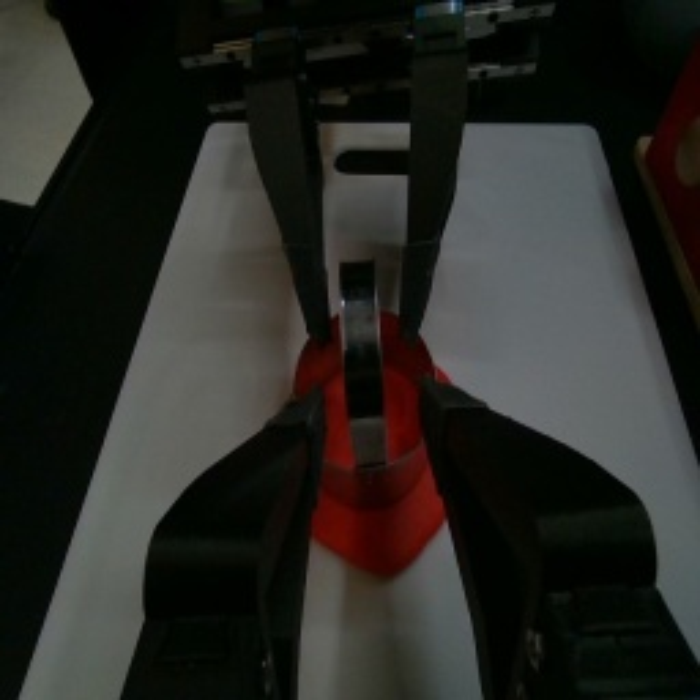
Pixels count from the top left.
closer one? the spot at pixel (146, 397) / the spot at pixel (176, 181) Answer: spot at pixel (146, 397)
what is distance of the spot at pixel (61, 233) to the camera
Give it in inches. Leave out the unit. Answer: 11.0
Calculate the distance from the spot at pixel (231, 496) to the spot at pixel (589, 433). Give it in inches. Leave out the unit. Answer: 6.5
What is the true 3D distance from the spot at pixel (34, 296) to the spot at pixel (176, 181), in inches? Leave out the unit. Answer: 4.1
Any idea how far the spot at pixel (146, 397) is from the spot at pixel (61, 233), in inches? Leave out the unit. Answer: 5.3
